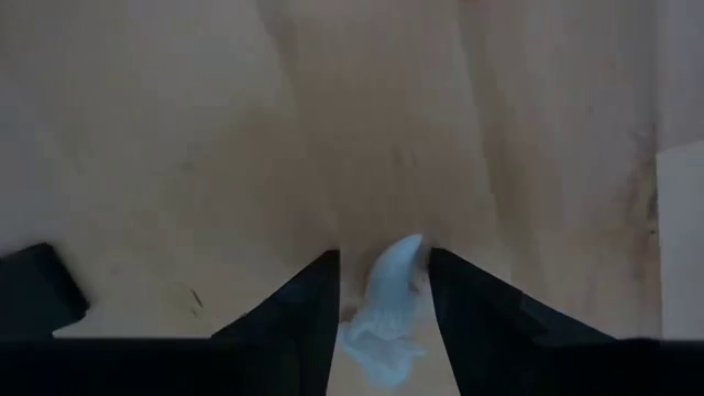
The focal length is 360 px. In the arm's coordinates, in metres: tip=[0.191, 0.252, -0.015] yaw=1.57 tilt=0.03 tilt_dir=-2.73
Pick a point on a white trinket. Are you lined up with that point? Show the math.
White trinket: at (387, 303)
Spot straight below the gripper: (388, 261)
Offset right in the picture ≈ 0.000 m
Offset up in the picture ≈ -0.009 m
Picture right, in the arm's axes = (cos(yaw), sin(yaw)) = (cos(1.57), sin(1.57)) = (0.001, 1.000)
Picture up, in the arm's axes = (-sin(yaw), cos(yaw)) = (-1.000, 0.001)
Move = offset right × picture right + offset up × picture up = 0.000 × (0.001, 1.000) + (-0.009) × (-1.000, 0.001) = (0.009, 0.000) m
Target = tip + move = (0.191, 0.252) + (0.009, 0.000) = (0.200, 0.252) m
Distance to move = √(0.009² + 0.000²) = 0.009 m
Lined up (within 0.02 m)? 0.009 < 0.02, so yes
